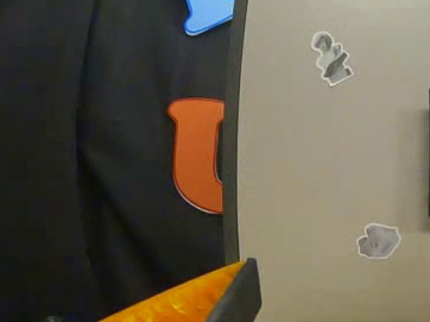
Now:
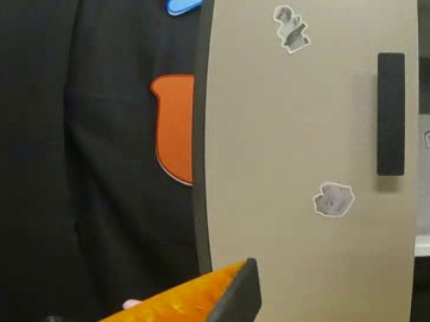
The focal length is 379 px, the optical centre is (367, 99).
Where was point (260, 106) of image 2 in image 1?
[298, 141]
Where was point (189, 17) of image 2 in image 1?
[209, 38]
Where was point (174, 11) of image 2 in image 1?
[191, 31]
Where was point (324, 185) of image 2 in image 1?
[369, 227]
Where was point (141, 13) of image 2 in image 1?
[157, 33]
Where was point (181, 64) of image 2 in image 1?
[200, 88]
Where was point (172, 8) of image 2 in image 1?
[190, 28]
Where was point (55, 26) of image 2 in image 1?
[67, 44]
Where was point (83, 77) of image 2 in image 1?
[97, 97]
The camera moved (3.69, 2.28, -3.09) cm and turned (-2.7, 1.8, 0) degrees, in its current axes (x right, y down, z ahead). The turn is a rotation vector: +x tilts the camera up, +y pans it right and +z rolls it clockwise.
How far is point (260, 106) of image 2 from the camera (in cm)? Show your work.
Same point in image 1: (298, 141)
Lens distortion: too large to triangulate
Depth ≈ 41.6 cm
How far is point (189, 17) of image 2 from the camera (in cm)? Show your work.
Same point in image 1: (209, 38)
Lens distortion: too large to triangulate
Depth ≈ 90.1 cm
